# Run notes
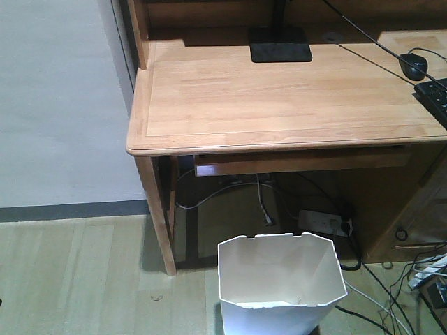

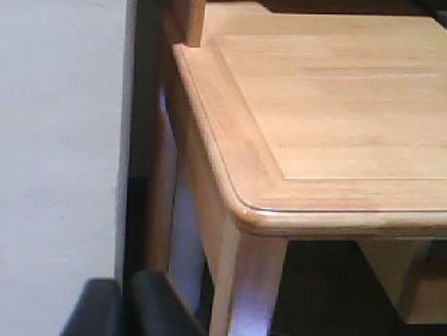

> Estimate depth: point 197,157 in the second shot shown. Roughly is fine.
25 in.
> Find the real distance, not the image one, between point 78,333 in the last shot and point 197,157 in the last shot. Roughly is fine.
21 in.
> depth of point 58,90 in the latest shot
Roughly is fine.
29 in.
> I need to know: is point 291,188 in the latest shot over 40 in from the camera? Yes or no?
No.
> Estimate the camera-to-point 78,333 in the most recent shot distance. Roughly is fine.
4 in.
